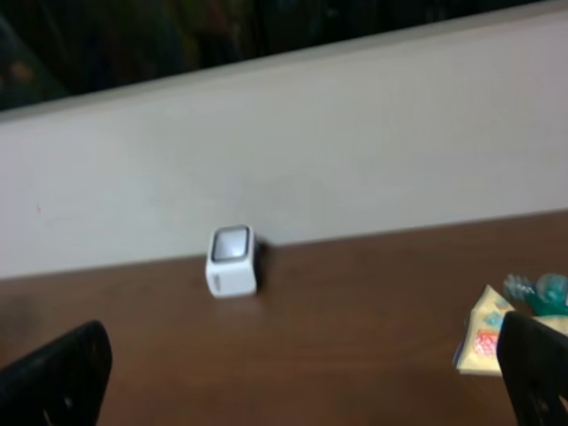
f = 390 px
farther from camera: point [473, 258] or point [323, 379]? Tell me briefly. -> Point [473, 258].
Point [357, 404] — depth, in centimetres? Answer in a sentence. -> It's 46.5 cm away.
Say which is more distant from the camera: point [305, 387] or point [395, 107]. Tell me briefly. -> point [395, 107]
